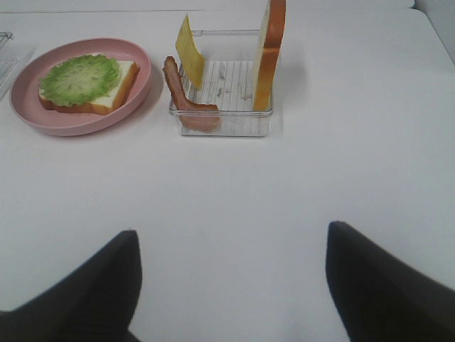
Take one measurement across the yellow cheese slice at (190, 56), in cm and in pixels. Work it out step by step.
True size ≈ 8.7 cm
Opposite edges: (180, 28), (201, 83)
Size in the image = √((201 − 180)² + (83 − 28)²) = 59 px
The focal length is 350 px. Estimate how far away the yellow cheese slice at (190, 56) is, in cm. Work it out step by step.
Distance from the camera = focal length × true size / size in the image = 350 × 8.7 / 59 = 51.6 cm
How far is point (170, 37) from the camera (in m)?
0.639
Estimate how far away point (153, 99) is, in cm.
53.5
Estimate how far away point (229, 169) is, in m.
0.441
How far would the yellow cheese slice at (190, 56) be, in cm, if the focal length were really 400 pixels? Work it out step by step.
Distance from the camera = focal length × true size / size in the image = 400 × 8.7 / 59 = 59.0 cm
